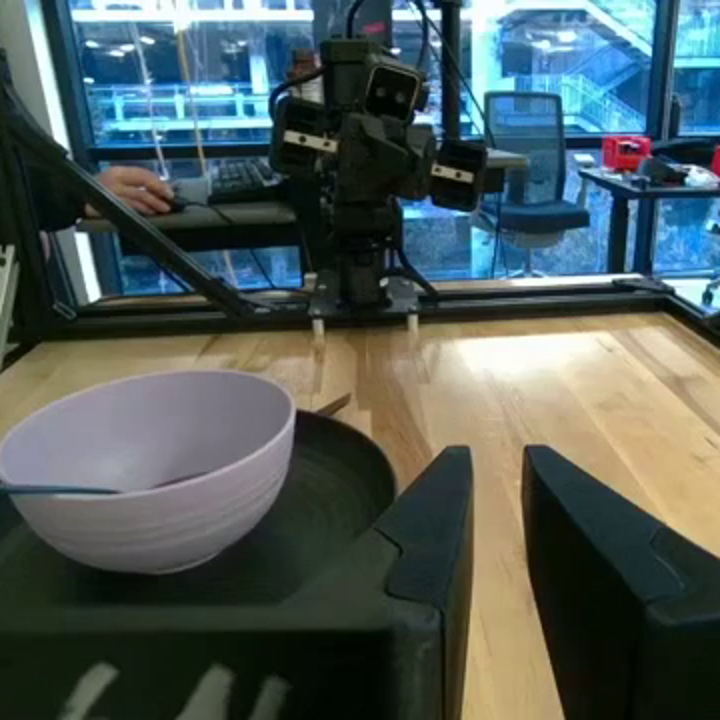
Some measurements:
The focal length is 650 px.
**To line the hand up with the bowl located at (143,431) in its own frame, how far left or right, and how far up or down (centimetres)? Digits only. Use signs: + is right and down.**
(-19.7, 12.6)

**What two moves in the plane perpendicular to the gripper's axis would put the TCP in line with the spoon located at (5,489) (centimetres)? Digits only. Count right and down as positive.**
(-20.3, 9.6)

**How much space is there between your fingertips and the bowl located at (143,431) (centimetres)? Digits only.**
35.3

